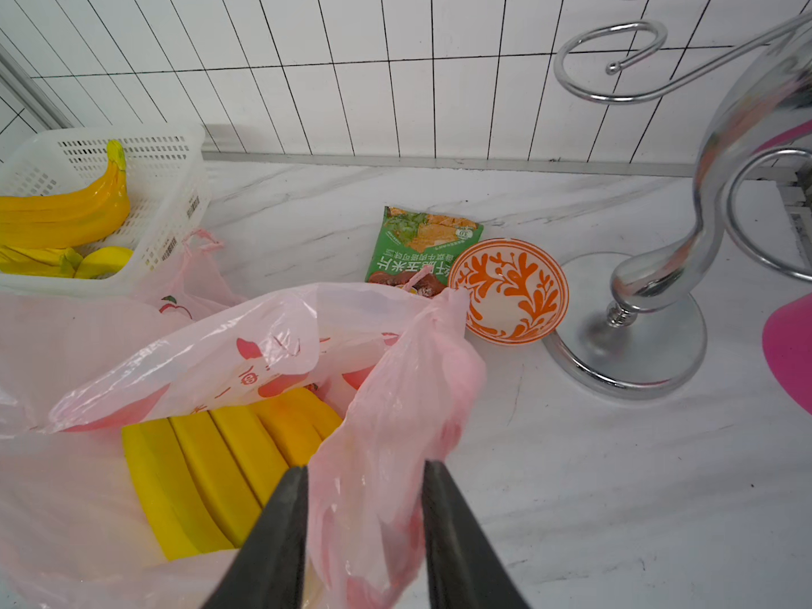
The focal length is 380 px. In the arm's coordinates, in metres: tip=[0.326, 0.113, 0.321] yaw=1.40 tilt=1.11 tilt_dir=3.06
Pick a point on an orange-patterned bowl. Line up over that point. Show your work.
Orange-patterned bowl: pixel (509, 289)
Going straight down, the gripper lands at: (419, 548)
Error right in the image ≈ 0.118 m
Error up in the image ≈ 0.222 m
Image right, in the arm's axes = (cos(yaw), sin(yaw)) = (cos(1.40), sin(1.40)) = (0.170, 0.985)
Image up, in the arm's axes = (-sin(yaw), cos(yaw)) = (-0.985, 0.170)
Move = error right × image right + error up × image up = 0.118 × (0.170, 0.985) + 0.222 × (-0.985, 0.170) = (-0.199, 0.154) m
New position = tip + move = (0.326, 0.113) + (-0.199, 0.154) = (0.127, 0.267) m
Distance to move = √((-0.199)² + 0.154²) = 0.252 m
Lined up before the move (within 0.02 m)? 0.252 ≥ 0.02, so no
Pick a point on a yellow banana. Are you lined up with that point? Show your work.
Yellow banana: pixel (211, 469)
Going straight down, the gripper lands at: (419, 548)
Error right in the image ≈ -0.159 m
Error up in the image ≈ 0.044 m
Image right, in the arm's axes = (cos(yaw), sin(yaw)) = (cos(1.40), sin(1.40)) = (0.170, 0.985)
Image up, in the arm's axes = (-sin(yaw), cos(yaw)) = (-0.985, 0.170)
Move = error right × image right + error up × image up = -0.159 × (0.170, 0.985) + 0.044 × (-0.985, 0.170) = (-0.070, -0.149) m
New position = tip + move = (0.326, 0.113) + (-0.070, -0.149) = (0.256, -0.036) m
Distance to move = √((-0.070)² + (-0.149)²) = 0.165 m
Lined up (within 0.02 m)? 0.165 ≥ 0.02, so no
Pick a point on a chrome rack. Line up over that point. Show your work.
Chrome rack: pixel (778, 133)
Going straight down, the gripper lands at: (419, 548)
Error right in the image ≈ 0.209 m
Error up in the image ≈ 0.158 m
Image right, in the arm's axes = (cos(yaw), sin(yaw)) = (cos(1.40), sin(1.40)) = (0.170, 0.985)
Image up, in the arm's axes = (-sin(yaw), cos(yaw)) = (-0.985, 0.170)
Move = error right × image right + error up × image up = 0.209 × (0.170, 0.985) + 0.158 × (-0.985, 0.170) = (-0.120, 0.233) m
New position = tip + move = (0.326, 0.113) + (-0.120, 0.233) = (0.206, 0.346) m
Distance to move = √((-0.120)² + 0.233²) = 0.262 m
Lined up before the move (within 0.02 m)? 0.262 ≥ 0.02, so no
